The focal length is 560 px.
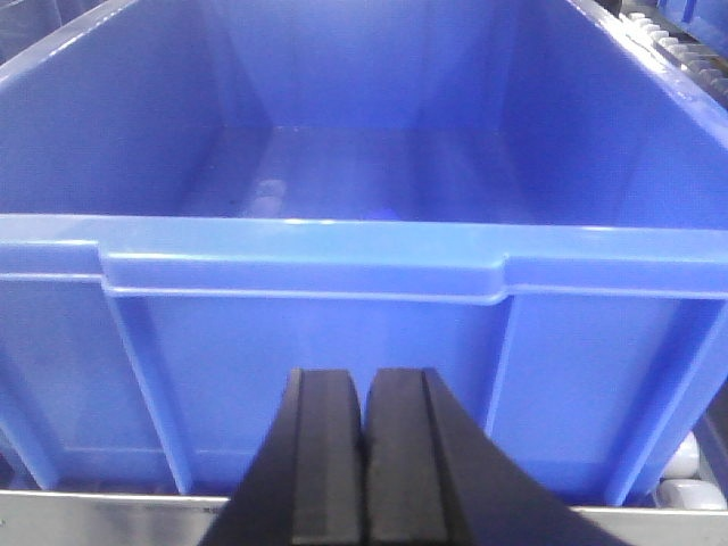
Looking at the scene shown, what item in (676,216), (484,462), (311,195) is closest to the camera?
(484,462)

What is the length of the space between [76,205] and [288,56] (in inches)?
12.66

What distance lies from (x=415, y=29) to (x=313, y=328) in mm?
459

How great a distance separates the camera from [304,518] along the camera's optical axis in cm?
7.1

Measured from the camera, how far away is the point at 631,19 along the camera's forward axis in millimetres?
938

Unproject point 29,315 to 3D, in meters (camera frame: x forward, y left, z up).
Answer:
(0.208, 0.123, -0.022)

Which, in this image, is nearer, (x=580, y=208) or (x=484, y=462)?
(x=484, y=462)

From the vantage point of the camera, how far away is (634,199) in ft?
1.00

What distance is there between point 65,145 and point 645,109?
0.32 meters

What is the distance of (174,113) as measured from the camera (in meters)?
0.49

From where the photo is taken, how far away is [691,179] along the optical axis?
0.827 ft

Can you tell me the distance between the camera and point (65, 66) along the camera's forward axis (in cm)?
33.1

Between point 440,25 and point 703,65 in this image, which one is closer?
point 440,25

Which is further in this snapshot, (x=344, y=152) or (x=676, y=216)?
(x=344, y=152)

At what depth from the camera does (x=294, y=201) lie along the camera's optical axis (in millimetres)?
512

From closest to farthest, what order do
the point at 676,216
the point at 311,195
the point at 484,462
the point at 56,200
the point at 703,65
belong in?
the point at 484,462 < the point at 676,216 < the point at 56,200 < the point at 311,195 < the point at 703,65

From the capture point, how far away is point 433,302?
6.93 inches

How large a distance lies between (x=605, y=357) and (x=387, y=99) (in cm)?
45.7

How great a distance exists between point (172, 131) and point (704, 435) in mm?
451

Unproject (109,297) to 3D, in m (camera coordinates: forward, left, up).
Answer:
(0.188, 0.085, -0.014)

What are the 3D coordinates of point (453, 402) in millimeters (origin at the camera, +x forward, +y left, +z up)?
(97, -16, -25)

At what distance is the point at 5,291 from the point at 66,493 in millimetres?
133

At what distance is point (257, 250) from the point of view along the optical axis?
17.2 centimetres
